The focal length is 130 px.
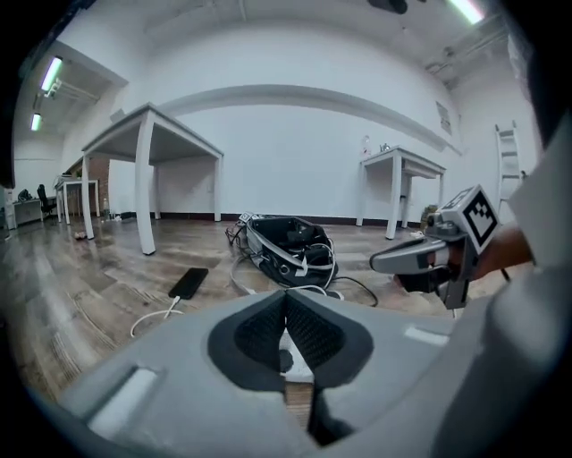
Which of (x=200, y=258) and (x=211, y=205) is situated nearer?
(x=200, y=258)

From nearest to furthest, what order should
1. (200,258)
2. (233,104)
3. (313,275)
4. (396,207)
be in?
1. (313,275)
2. (200,258)
3. (396,207)
4. (233,104)

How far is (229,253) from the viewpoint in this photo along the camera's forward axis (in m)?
0.659

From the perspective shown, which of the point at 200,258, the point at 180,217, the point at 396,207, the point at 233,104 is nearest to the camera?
the point at 200,258

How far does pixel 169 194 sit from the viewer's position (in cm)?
137.6

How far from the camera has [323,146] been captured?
133.5cm

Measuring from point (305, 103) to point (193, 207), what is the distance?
178.2cm

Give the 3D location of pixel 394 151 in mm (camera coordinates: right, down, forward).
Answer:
(894, -612, 849)

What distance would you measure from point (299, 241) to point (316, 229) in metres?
0.095

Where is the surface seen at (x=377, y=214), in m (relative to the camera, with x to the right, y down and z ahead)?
(1.161, -0.148, 1.514)

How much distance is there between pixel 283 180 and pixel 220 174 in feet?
2.285

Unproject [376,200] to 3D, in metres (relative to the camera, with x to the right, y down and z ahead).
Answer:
(1.127, -0.311, 1.477)

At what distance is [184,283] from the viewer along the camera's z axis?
0.373 meters

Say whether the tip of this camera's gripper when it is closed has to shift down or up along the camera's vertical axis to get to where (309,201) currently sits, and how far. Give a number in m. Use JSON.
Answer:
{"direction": "up", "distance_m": 0.321}

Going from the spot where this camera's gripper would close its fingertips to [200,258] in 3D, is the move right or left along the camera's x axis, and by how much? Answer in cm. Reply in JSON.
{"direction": "left", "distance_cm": 41.1}

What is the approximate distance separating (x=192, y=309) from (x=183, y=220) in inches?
59.00

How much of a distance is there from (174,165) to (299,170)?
151.4 centimetres

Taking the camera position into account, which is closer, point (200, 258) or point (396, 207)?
point (200, 258)

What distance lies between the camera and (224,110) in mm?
1200

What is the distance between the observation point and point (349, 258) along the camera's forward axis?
0.652 meters

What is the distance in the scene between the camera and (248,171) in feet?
4.500

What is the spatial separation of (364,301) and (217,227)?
1.197 m

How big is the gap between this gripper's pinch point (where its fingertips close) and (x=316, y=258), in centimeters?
33.6

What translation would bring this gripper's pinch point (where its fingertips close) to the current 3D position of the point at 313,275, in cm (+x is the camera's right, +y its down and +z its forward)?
(7.7, 9.9, 29.0)

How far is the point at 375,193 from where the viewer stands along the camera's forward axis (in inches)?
57.38

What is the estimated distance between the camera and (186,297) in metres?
0.315

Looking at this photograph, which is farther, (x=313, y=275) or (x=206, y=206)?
(x=206, y=206)
